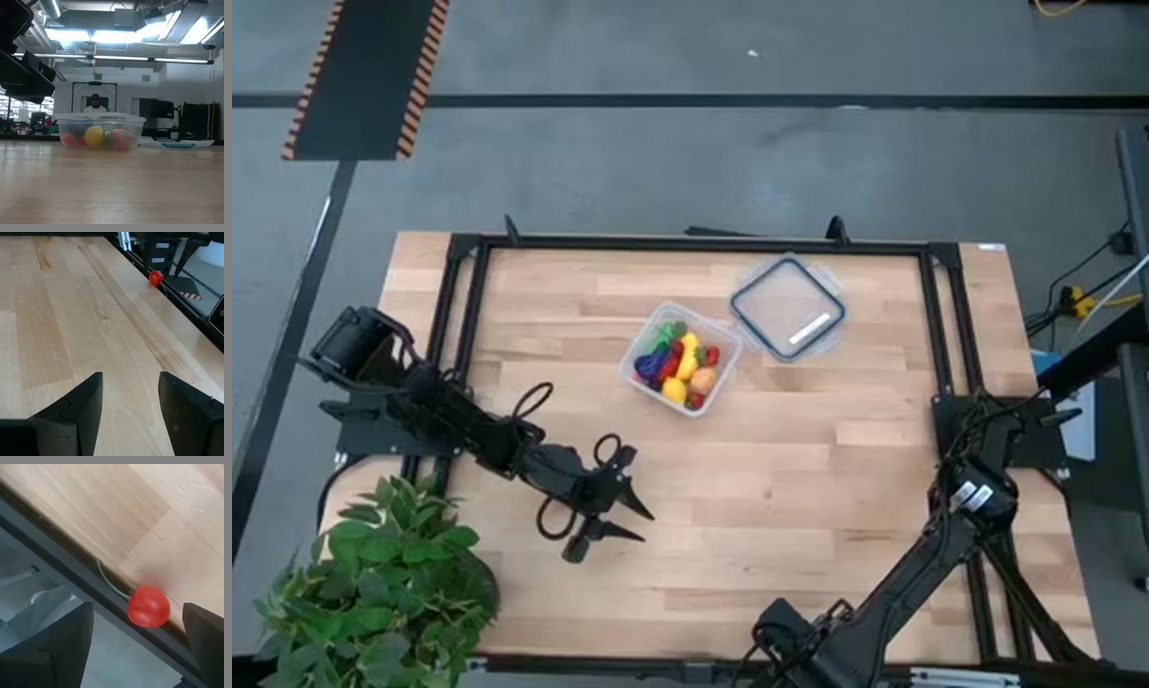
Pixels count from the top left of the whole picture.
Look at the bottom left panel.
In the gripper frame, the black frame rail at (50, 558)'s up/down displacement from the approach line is 2.1 centimeters up.
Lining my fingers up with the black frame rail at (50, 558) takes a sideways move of 5.6 centimeters to the left.
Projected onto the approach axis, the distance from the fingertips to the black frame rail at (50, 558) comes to 2.5 centimeters.
